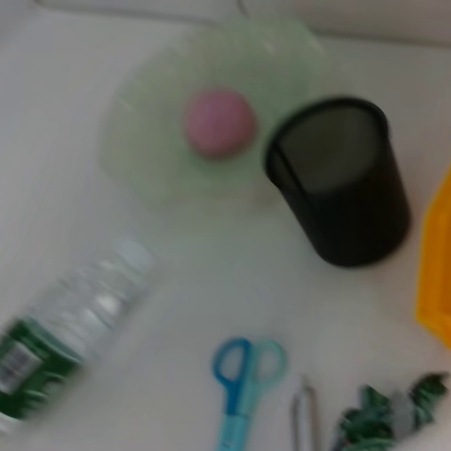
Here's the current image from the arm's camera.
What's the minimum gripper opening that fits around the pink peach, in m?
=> Just about 0.063 m.
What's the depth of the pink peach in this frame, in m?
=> About 0.493 m.
